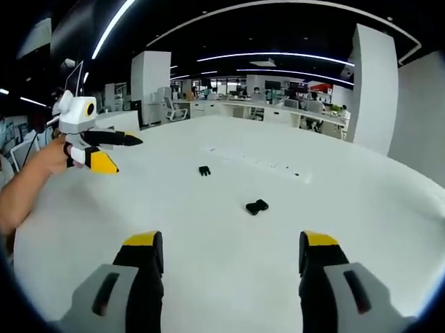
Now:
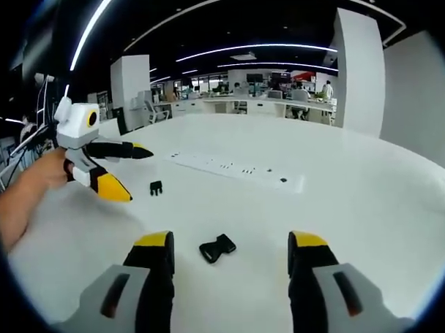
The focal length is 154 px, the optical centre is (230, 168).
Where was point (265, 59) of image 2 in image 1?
[284, 67]
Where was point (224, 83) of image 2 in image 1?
[242, 87]
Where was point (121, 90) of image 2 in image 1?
[141, 84]
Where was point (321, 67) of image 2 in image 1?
[338, 80]
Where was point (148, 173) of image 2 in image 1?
[192, 160]
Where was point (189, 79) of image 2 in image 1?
[208, 80]
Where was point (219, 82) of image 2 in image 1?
[237, 85]
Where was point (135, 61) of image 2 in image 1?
[157, 57]
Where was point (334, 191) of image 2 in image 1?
[332, 186]
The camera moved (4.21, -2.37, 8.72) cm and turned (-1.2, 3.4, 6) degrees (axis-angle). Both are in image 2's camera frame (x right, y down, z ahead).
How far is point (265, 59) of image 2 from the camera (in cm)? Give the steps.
Match in image 1: (284, 67)
Lens distortion: too large to triangulate
Estimated depth ~ 410.8 cm
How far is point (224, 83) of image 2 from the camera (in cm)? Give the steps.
Match in image 1: (242, 87)
Lens distortion: too large to triangulate
Estimated depth ~ 433.3 cm
